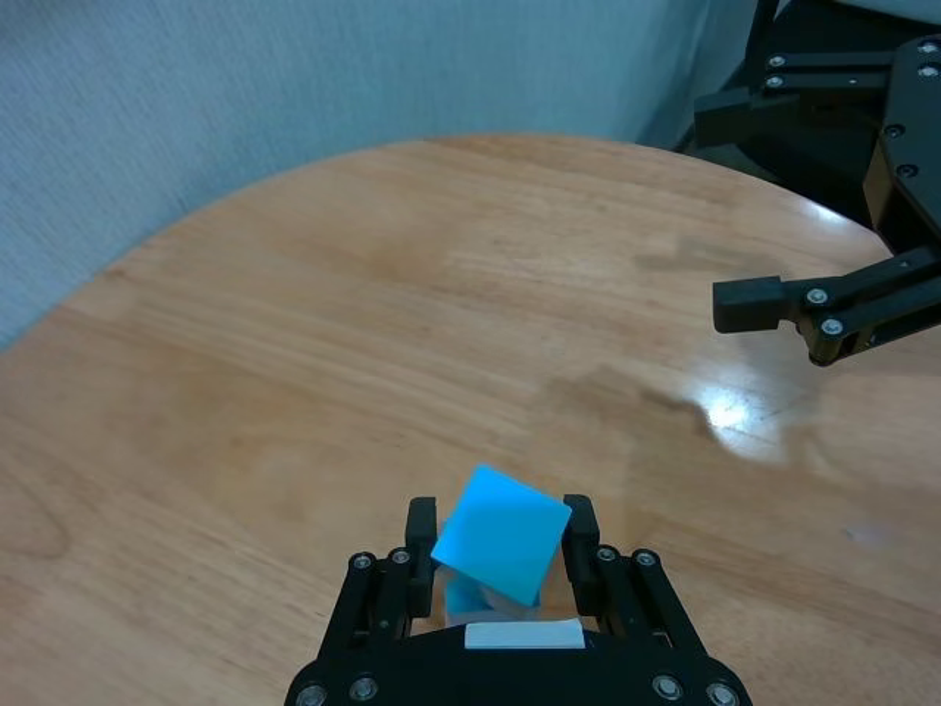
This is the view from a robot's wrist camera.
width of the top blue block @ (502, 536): 3 cm
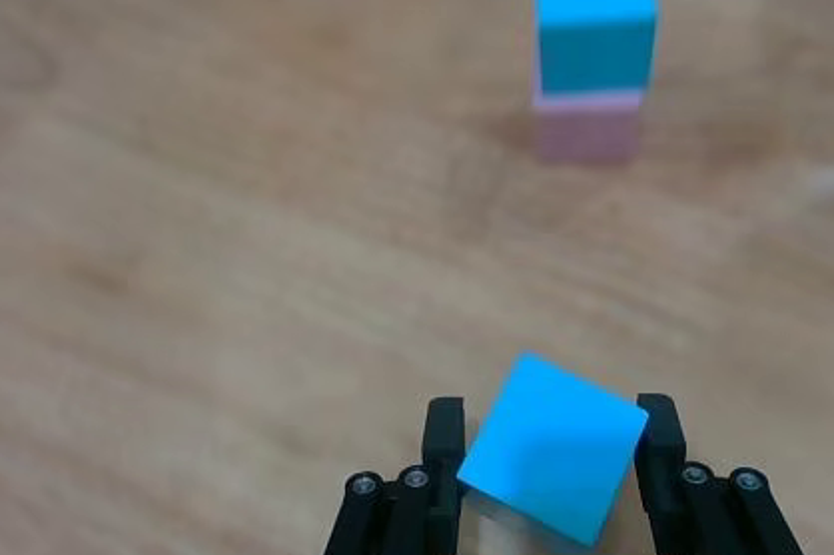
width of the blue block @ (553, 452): 3 cm
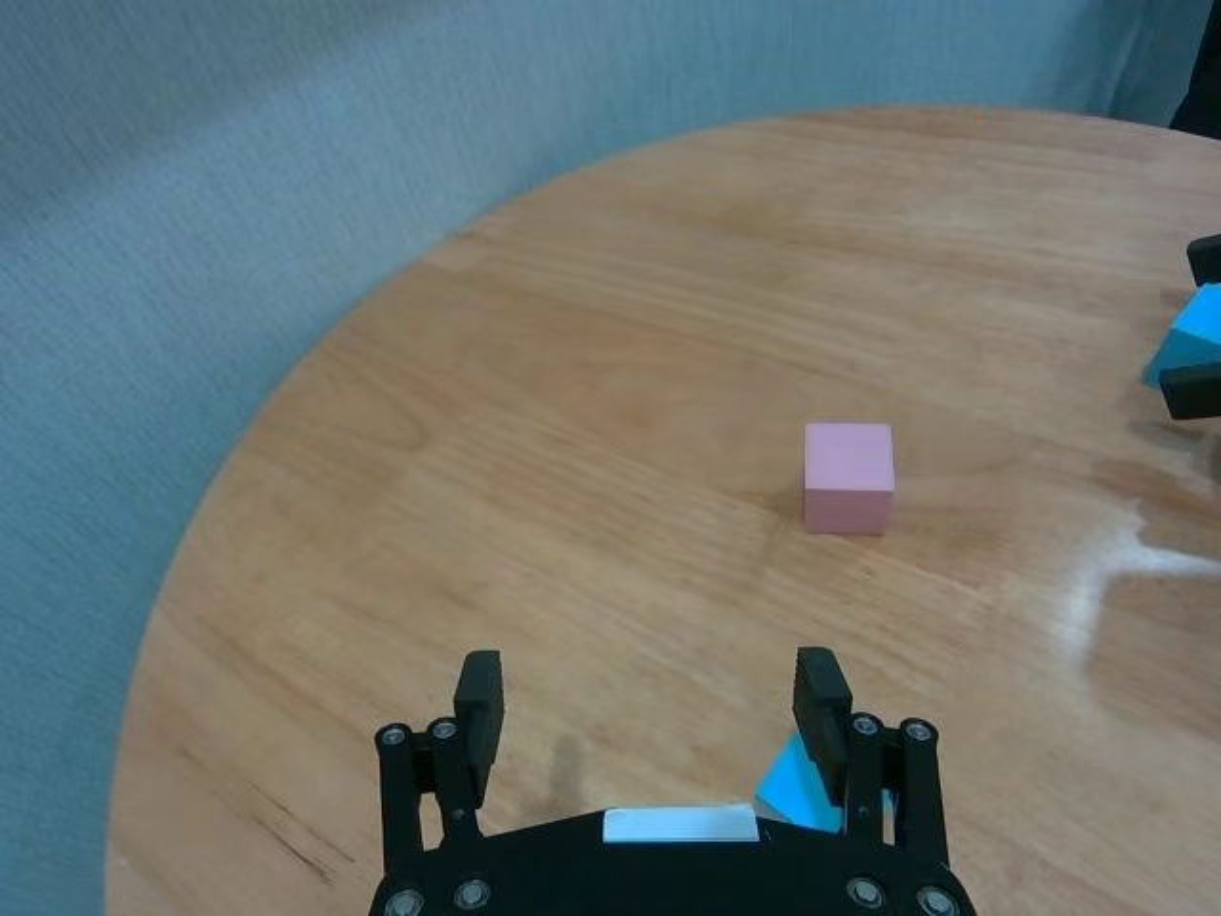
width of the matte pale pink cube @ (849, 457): 3 cm
